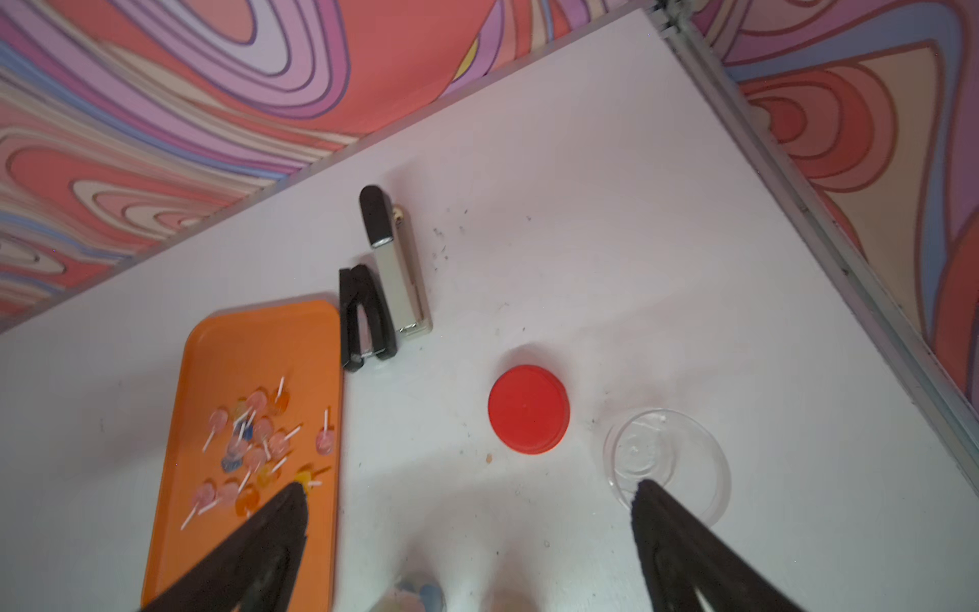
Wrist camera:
Prompt: Would the NumPy slice img[:, img.shape[1] // 2:] include the part of the orange tray located at <253, 347>?
Response: no

Prompt: Annotating this image, I draw a line starting at the red lid and ending at the gripper. Does it head right or left?
Response: left

